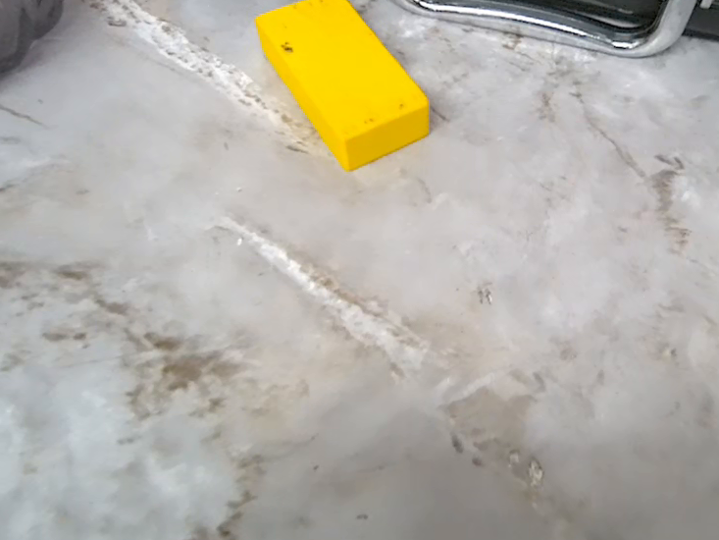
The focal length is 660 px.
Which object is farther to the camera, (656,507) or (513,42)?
(513,42)

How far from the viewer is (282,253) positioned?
0.195 metres

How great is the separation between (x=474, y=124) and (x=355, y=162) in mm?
41

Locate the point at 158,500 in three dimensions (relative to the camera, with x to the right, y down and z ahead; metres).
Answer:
(-0.040, 0.045, 0.166)

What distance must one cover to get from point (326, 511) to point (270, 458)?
1.8 centimetres

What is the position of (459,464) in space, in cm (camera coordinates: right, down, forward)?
(2.5, 4.3, 16.1)

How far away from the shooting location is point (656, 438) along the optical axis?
0.519 ft

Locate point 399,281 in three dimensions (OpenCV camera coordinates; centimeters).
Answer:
(1.2, 0.3, 18.8)

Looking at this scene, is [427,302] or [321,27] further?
[321,27]

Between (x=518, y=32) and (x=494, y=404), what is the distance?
0.134 m

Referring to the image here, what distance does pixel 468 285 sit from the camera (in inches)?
7.27

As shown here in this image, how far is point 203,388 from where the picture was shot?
0.585ft

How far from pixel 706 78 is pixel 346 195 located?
0.137 meters

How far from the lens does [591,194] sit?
196 mm

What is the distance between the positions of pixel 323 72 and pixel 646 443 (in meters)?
0.137

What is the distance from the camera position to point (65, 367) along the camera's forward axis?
18.5 centimetres

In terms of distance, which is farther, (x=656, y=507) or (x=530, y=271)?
(x=530, y=271)

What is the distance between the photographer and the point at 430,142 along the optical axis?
21.1 cm

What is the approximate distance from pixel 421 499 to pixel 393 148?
0.317 feet

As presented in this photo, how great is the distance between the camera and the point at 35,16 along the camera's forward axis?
0.227m

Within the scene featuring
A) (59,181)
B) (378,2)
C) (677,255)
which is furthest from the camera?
(378,2)

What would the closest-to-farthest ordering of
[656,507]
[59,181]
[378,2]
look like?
[656,507] → [59,181] → [378,2]

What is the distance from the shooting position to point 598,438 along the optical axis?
16.0 cm
